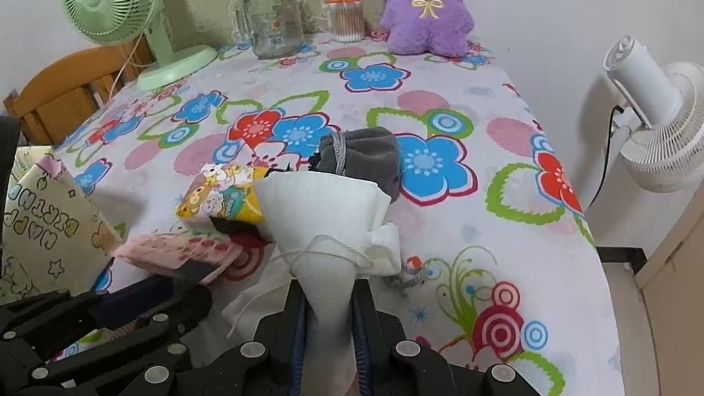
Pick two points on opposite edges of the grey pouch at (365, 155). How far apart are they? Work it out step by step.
Physical size ≈ 5.3 cm
Edges: (321, 138), (399, 169)
Size in the image = √((399 − 321)² + (169 − 138)²) = 84 px
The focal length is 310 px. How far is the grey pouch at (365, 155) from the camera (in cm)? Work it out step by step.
Distance from the camera = focal length × physical size / size in the image = 310 × 5.3 / 84 = 19.6 cm
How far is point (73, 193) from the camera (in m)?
0.148
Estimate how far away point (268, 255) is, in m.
0.185
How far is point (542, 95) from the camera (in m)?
0.506
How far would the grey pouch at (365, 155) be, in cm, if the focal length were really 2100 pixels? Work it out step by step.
Distance from the camera = focal length × physical size / size in the image = 2100 × 5.3 / 84 = 132.5 cm
